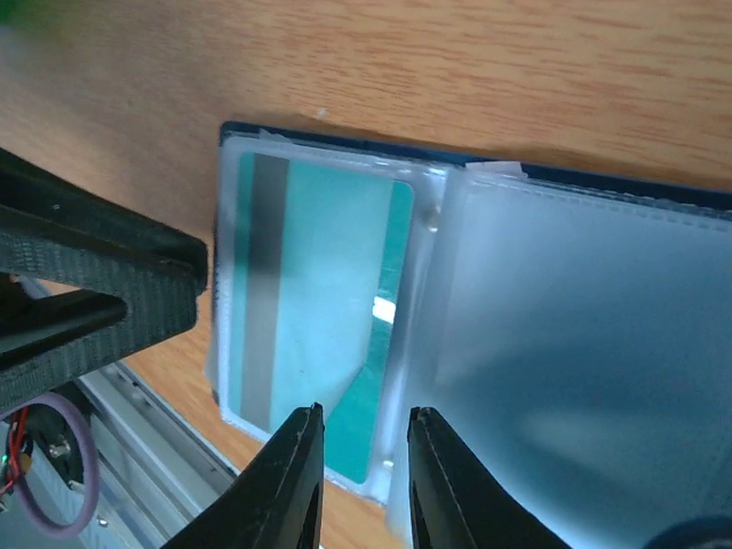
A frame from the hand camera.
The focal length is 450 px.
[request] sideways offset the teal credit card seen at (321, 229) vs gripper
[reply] Left by 0.4 inches
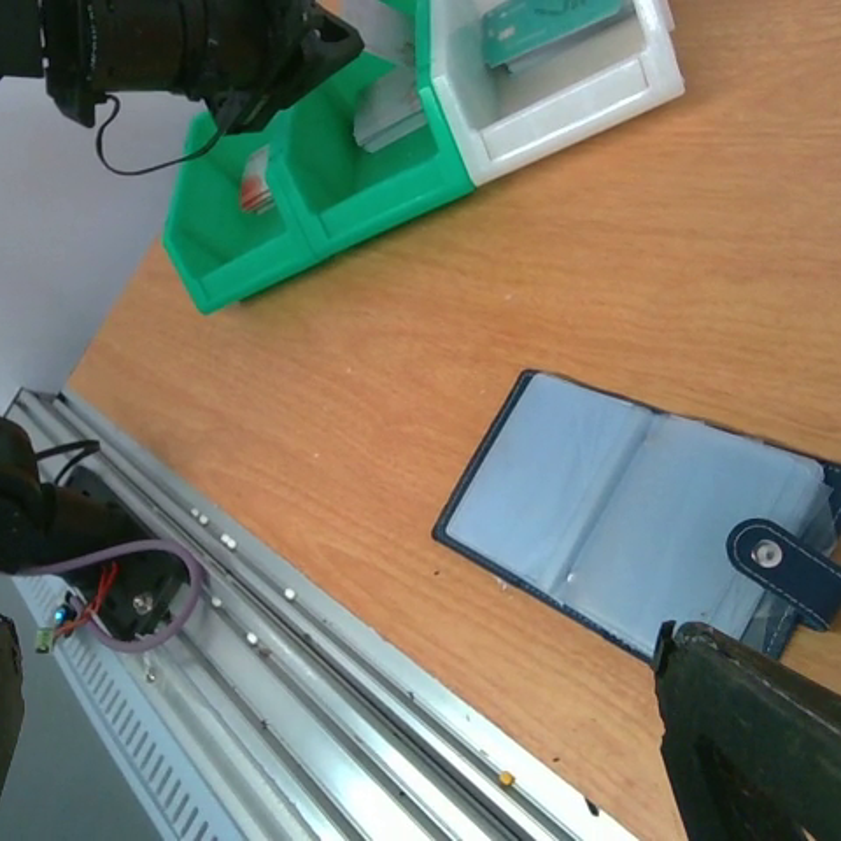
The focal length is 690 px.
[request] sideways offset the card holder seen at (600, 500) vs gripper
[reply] Right by 4.6 inches
